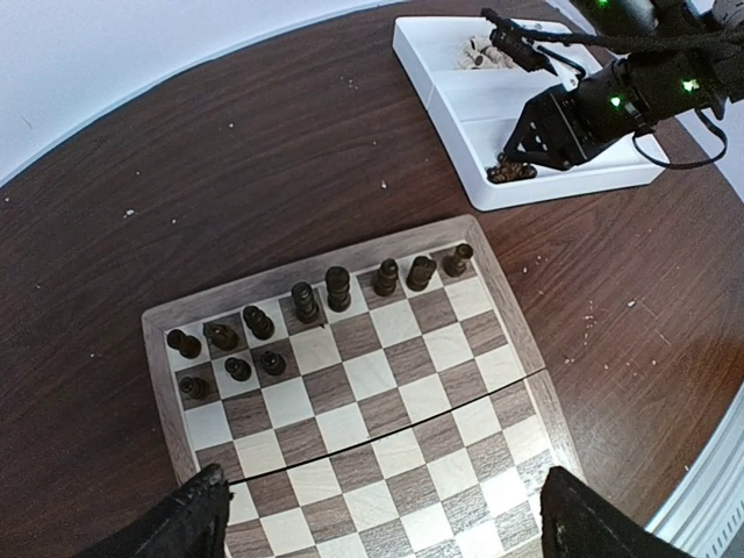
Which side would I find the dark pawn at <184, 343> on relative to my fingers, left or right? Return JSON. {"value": "left"}
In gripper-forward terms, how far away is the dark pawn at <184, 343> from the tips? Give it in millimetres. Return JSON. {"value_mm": 141}
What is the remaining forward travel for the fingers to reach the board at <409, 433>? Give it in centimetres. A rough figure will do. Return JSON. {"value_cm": 13}
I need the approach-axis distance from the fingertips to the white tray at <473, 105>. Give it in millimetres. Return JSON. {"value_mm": 392}
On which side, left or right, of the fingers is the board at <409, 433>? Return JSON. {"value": "right"}
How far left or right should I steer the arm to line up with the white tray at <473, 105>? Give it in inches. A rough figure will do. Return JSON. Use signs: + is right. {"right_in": 4}
